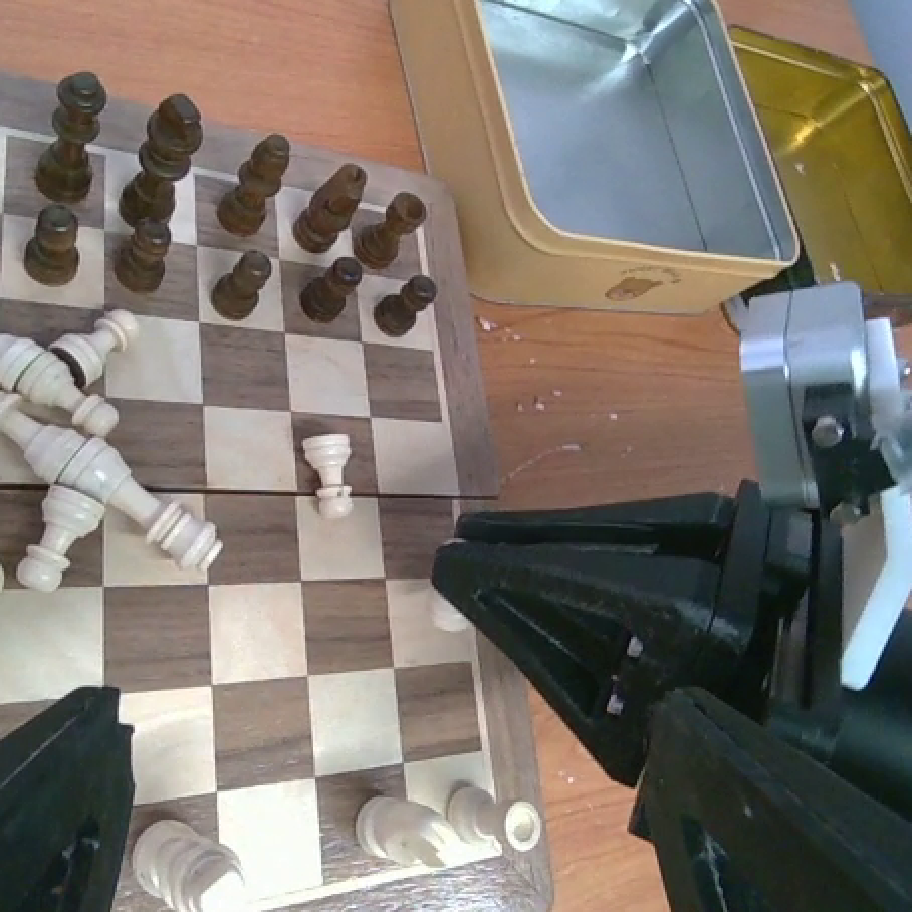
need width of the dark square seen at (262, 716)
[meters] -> roughly 0.029 m
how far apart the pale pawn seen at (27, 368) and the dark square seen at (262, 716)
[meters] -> roughly 0.121 m
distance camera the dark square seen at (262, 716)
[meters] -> roughly 0.235 m
